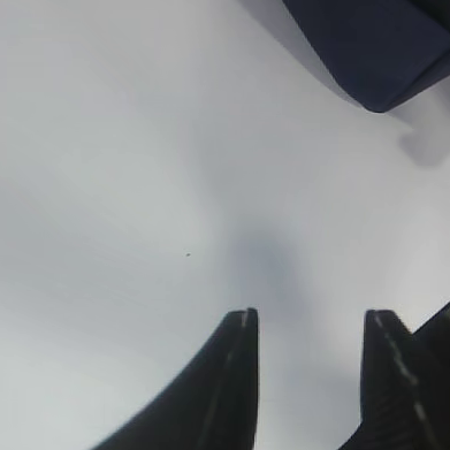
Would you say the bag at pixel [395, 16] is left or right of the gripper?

right

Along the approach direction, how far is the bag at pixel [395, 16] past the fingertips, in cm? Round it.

19

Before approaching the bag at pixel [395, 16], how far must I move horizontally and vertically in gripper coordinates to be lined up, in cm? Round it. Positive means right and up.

4, 6

